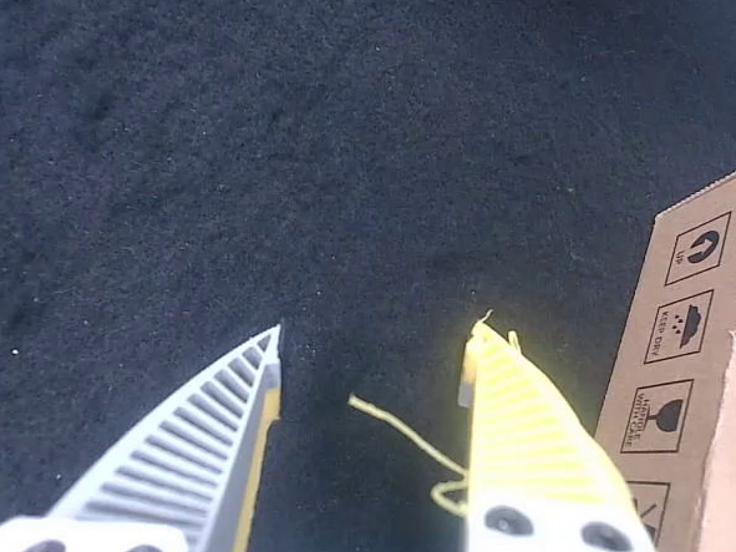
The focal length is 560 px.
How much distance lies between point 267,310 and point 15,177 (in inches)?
3.35

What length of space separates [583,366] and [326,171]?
0.372 feet

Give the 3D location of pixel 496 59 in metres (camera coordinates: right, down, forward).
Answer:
(0.053, -0.090, 0.235)

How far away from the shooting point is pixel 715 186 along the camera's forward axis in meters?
0.21

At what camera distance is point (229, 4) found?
20.6cm

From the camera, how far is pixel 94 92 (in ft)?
0.60

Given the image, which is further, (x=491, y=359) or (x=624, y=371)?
(x=624, y=371)

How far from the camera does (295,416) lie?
6.69 inches

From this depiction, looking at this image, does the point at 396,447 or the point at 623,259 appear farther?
the point at 623,259

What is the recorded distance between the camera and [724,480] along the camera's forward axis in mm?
206

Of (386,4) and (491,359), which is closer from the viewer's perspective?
(491,359)

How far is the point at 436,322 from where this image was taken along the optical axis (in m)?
0.19

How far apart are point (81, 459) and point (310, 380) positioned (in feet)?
0.21

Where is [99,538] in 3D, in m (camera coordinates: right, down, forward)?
(-0.033, 0.032, 0.070)

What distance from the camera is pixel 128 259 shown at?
0.17 metres

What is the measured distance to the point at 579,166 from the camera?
9.05 inches

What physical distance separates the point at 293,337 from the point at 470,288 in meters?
0.07

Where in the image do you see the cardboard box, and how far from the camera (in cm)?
(696, 348), 17.2 cm
